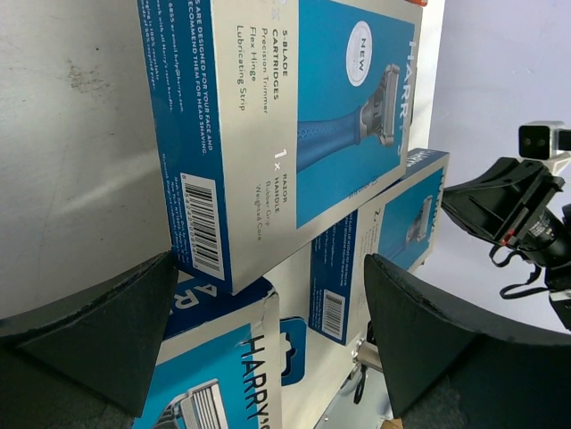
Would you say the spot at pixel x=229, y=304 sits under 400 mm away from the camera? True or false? True
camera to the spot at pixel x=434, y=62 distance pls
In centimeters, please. 60 cm
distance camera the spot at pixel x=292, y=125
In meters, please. 0.14 m
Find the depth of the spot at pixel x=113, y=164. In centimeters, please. 18 cm
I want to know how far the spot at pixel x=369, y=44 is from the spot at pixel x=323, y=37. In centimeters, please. 4 cm
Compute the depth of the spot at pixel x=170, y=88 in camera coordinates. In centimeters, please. 11 cm
